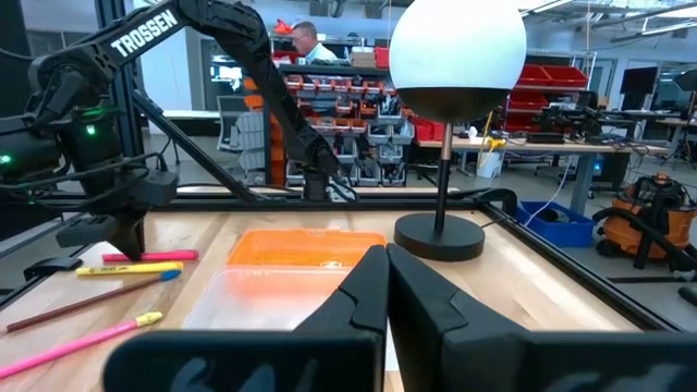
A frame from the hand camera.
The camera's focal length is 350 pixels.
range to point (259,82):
58.8 cm
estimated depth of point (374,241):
57.1 cm
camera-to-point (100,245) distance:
57.8 cm
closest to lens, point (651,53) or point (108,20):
point (108,20)
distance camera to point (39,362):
32.9 cm
